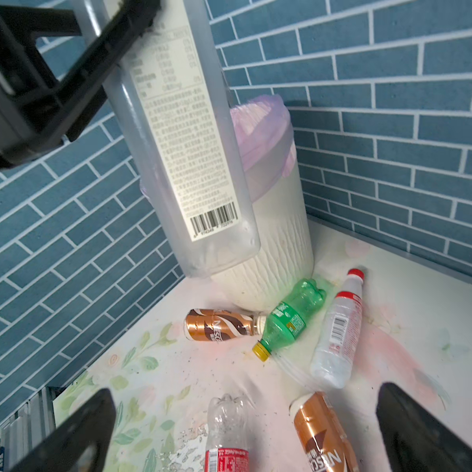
Can u tell how long the green bottle is
Give it in cm. Number only.
Answer:
15.6
To grasp the green bottle, what opening width is needed? Give it in cm. Number only.
Answer:
5.8
The green bottle — depth? Give it in cm. Number only.
Answer:
45.7
